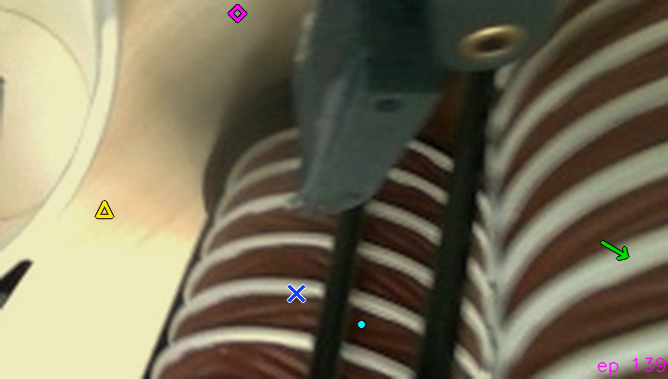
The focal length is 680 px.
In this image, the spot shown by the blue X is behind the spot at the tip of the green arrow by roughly 6 cm.
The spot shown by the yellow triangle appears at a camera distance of 27 cm.
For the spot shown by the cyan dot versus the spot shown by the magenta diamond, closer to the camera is the spot shown by the cyan dot.
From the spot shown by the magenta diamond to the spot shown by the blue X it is 9 cm.
